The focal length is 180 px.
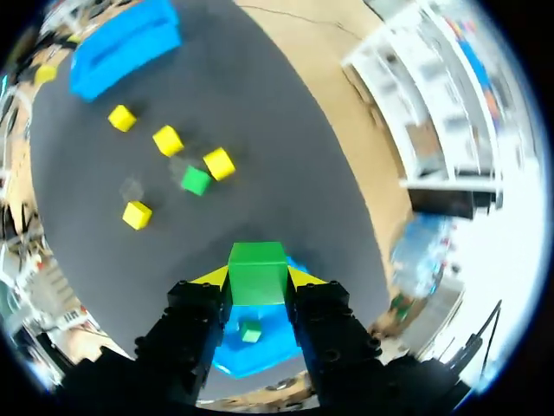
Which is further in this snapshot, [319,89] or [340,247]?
[319,89]

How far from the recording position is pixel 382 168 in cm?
116.1

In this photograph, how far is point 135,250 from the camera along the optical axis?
0.24m

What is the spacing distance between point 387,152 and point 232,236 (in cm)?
139.9

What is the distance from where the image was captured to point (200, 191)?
0.24 m

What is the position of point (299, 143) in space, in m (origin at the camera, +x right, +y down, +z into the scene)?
(0.054, -0.095, 0.283)

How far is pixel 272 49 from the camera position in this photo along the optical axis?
260 millimetres

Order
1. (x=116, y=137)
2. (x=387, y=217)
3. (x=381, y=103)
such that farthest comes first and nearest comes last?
(x=387, y=217), (x=381, y=103), (x=116, y=137)

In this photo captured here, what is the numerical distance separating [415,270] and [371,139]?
3.315ft

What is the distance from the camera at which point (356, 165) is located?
1.12 metres

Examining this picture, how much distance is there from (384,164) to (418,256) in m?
0.75

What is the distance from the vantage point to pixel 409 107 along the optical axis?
80.7 cm

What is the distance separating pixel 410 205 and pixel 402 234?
0.27 m

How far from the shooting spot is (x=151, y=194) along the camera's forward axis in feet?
0.81

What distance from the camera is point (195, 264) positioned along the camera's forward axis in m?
0.27

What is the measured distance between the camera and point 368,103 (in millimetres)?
1104

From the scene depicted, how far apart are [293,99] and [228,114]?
0.11 m

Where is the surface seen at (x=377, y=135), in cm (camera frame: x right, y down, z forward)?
(84.7, -50.2, 113.2)

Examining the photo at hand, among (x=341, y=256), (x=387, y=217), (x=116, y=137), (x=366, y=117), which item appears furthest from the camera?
(x=387, y=217)

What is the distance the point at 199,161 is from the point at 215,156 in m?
0.04

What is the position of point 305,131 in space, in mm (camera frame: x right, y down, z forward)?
(67, -117, 283)

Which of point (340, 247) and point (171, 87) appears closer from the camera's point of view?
point (171, 87)

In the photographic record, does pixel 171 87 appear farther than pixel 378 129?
No
